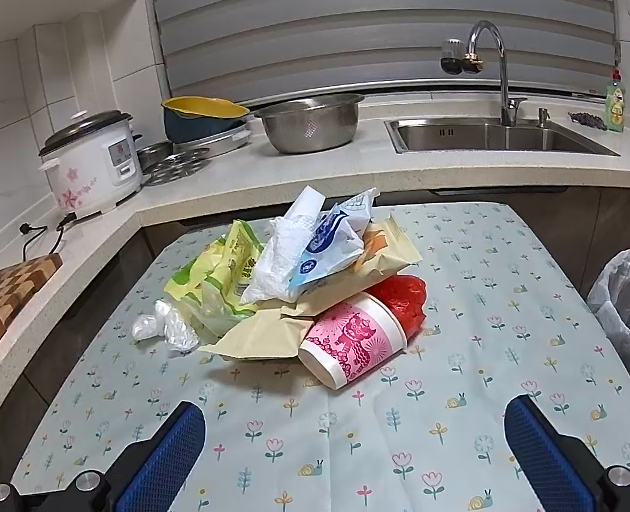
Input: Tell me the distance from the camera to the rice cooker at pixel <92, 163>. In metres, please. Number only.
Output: 0.719
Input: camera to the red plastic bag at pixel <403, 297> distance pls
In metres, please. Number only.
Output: 0.358
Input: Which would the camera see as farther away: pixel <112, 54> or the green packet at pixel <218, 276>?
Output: pixel <112, 54>
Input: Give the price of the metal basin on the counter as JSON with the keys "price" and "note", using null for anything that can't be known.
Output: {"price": null, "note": "The photo doesn't show what the metal basin cost."}
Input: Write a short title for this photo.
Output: Pile of Litter on a Kitchen Table
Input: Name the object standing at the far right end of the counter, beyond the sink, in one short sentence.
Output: It is a bottle of greenish-yellow liquid with a red cap, which looks like dish soap.
